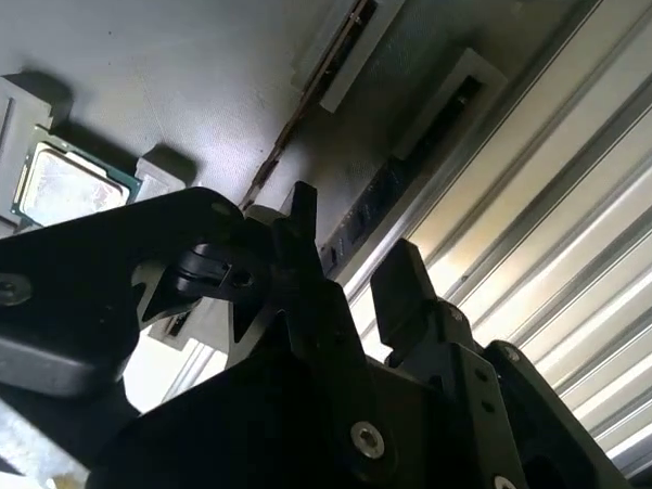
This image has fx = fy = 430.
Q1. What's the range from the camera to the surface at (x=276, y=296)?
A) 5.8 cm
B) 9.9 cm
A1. B

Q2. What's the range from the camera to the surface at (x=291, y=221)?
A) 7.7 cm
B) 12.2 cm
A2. B

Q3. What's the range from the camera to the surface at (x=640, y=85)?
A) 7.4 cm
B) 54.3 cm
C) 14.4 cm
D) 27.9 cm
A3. C

